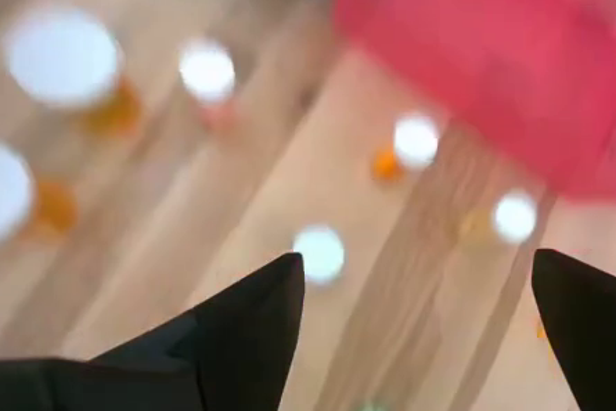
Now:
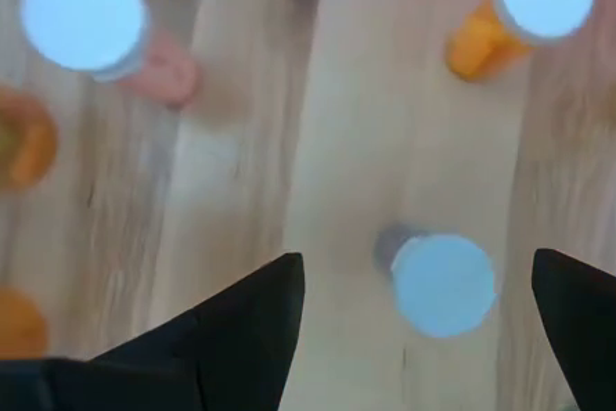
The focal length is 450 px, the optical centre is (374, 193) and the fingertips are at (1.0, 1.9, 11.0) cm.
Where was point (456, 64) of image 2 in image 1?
[373, 170]
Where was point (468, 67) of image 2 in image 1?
[377, 174]
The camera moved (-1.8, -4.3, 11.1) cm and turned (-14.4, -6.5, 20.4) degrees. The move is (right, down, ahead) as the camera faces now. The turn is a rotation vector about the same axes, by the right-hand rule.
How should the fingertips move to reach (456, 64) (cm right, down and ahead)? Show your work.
In image 1: (373, 170)
Lens distortion: small
Corrected for the turn = (373, 170) rotated by (14.4, 6.5, -20.4) degrees = (395, 47)
Parallax in x = 395 - 456 = -61 px
Pixels from centre = 395 - 374 = 21 px
Depth = (focal length × move right - pixels from centre × move ahead) / parallax = (450 × (-1.8) - 21 × 11.1) / (-61) = (-810 - 233.1) / (-61) = -1043.1 / (-61) = 17.1 cm
Right of the camera = (x - centre x) × depth / focal length = (456 - 374) × 17.1 / 450 = 3.1 cm
Down from the camera = (y - centre y) × depth / focal length = (64 - 193) × 17.1 / 450 = -4.9 cm
Offset = (right, down, depth) - fingertips = (3.1, -4.9, 17.1) - (1.0, 1.9, 11.0) = (2.1, -6.8, 6.1) cm
Between the fingers? no
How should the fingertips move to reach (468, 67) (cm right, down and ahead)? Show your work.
In image 1: (377, 174)
Lens distortion: small
Corrected for the turn = (377, 174) rotated by (14.4, 6.5, -20.4) degrees = (401, 50)
Parallax in x = 401 - 468 = -67 px
Pixels from centre = 401 - 374 = 27 px
Depth = (focal length × move right - pixels from centre × move ahead) / parallax = (450 × (-1.8) - 27 × 11.1) / (-67) = (-810 - 299.7) / (-67) = -1109.7 / (-67) = 16.6 cm
Right of the camera = (x - centre x) × depth / focal length = (468 - 374) × 16.6 / 450 = 3.5 cm
Down from the camera = (y - centre y) × depth / focal length = (67 - 193) × 16.6 / 450 = -4.6 cm
Offset = (right, down, depth) - fingertips = (3.5, -4.6, 16.6) - (1.0, 1.9, 11.0) = (2.5, -6.5, 5.6) cm
Between the fingers? no
